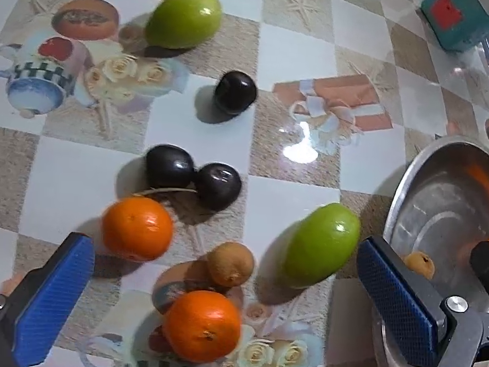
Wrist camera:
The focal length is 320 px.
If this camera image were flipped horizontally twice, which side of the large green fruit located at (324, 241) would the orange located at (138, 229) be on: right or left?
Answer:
Left.
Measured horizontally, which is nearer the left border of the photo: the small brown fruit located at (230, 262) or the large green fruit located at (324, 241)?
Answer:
The small brown fruit.
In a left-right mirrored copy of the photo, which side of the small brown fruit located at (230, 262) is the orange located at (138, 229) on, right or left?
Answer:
Right.
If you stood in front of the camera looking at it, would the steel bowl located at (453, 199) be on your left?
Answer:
Yes.
